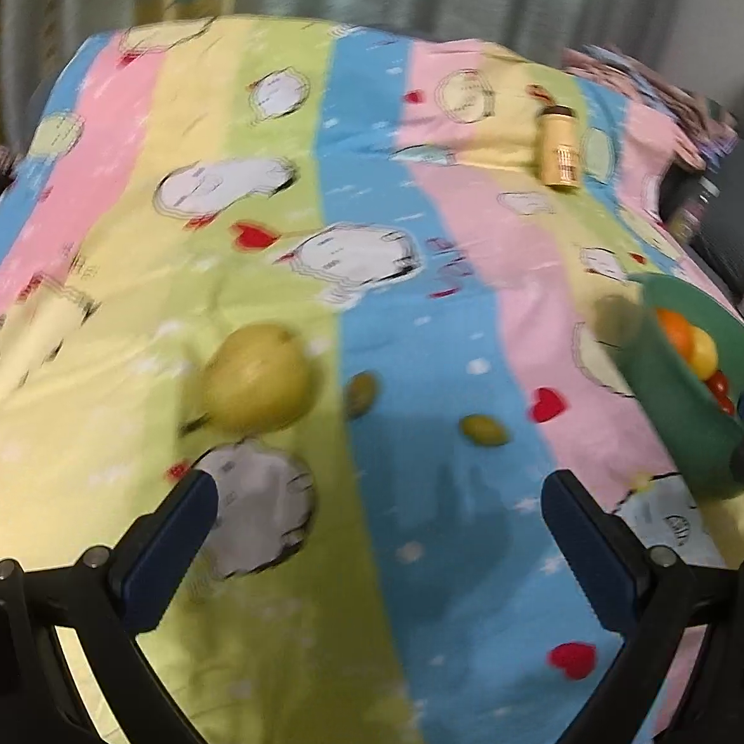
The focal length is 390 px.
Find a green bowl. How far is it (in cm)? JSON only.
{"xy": [694, 430], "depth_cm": 18.2}
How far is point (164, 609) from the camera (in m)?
0.065
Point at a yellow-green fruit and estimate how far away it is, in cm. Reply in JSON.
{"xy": [261, 378], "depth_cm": 18.2}
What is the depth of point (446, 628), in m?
0.153
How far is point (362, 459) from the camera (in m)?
0.213
